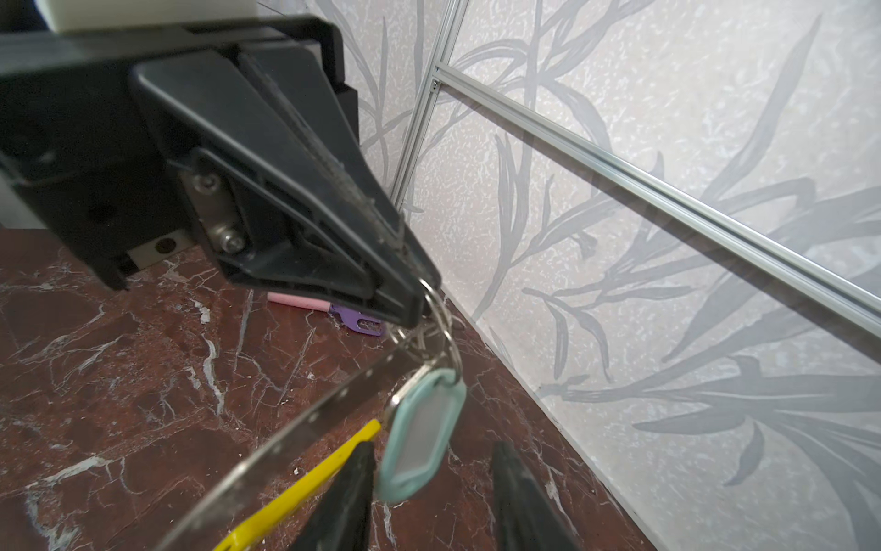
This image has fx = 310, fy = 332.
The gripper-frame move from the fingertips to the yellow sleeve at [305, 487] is 3.6 cm to the left, 0.6 cm down and 0.5 cm back.
